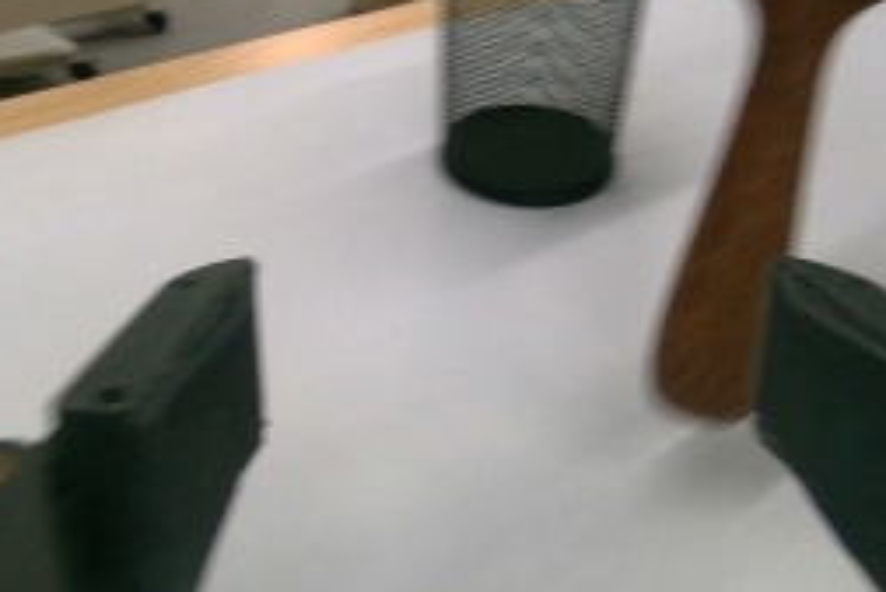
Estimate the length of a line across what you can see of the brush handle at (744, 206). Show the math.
True size ≈ 10.1 cm
Endpoints: (697, 411), (790, 12)
Apparent size = √((790 - 697)² + (411 - 12)²) = 410 px
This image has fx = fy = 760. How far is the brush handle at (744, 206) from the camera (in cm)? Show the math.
Depth = focal length × true size / apparent size = 760 × 10.1 / 410 = 18.7 cm
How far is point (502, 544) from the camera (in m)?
0.201
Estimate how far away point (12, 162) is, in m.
0.361
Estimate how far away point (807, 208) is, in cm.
32.0
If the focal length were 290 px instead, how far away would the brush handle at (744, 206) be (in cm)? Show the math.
Depth = focal length × true size / apparent size = 290 × 10.1 / 410 = 7.1 cm
